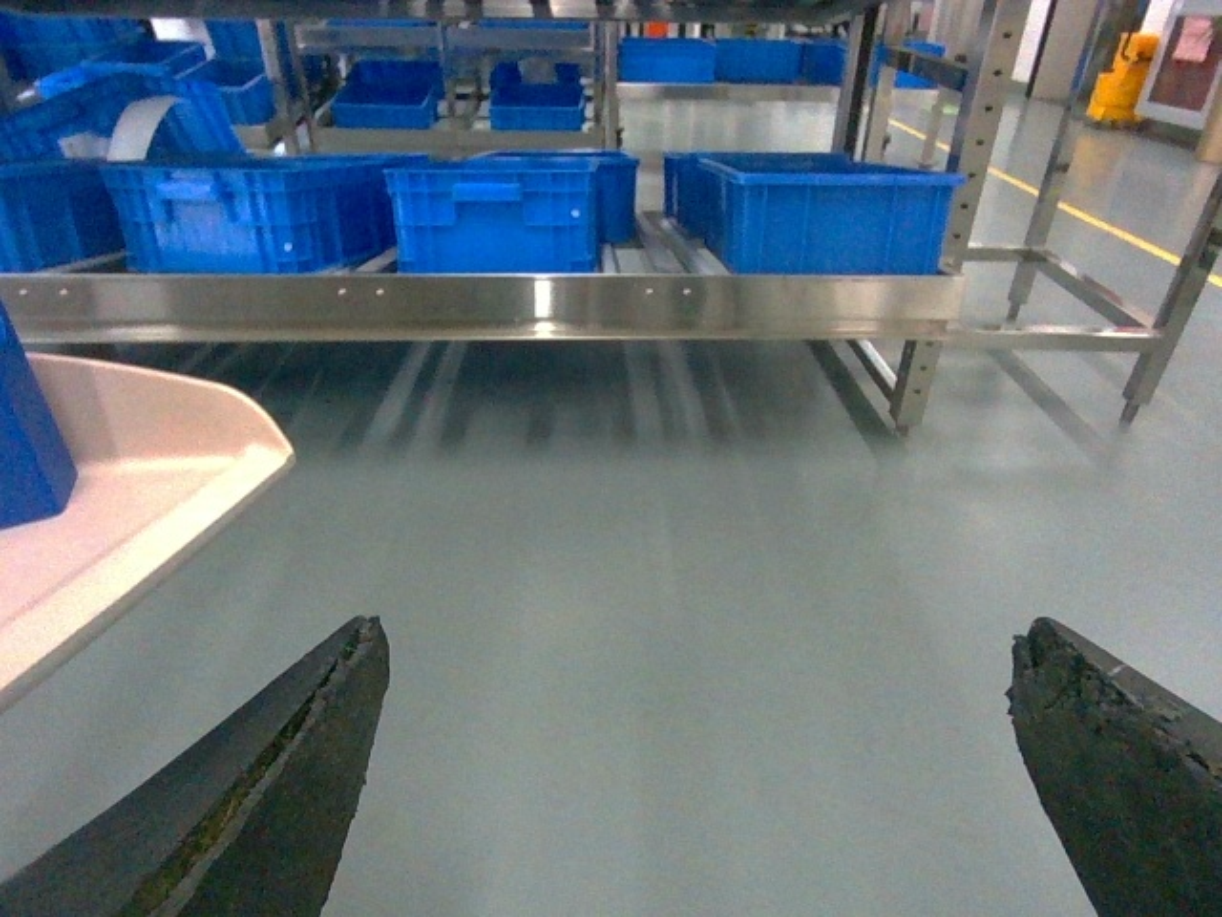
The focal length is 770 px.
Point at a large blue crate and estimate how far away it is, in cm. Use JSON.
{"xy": [482, 214], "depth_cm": 116.8}
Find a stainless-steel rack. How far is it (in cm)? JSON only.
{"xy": [659, 287], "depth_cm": 116.2}
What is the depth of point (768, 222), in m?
1.16
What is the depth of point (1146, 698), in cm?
8.3
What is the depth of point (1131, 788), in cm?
7.7
